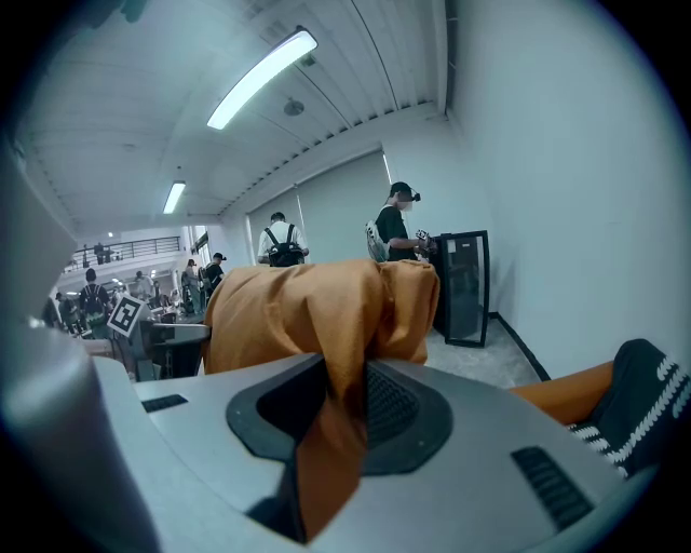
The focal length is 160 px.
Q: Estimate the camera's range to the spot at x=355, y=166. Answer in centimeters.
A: I'd estimate 230.0 centimeters.
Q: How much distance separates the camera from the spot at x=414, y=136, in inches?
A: Maybe 67.1 inches.
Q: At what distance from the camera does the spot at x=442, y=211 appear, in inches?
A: 71.1 inches, roughly.
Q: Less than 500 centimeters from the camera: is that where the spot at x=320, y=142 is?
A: yes
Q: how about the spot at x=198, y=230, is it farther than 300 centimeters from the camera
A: yes
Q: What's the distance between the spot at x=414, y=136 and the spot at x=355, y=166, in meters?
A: Roughly 0.974 meters in a straight line.
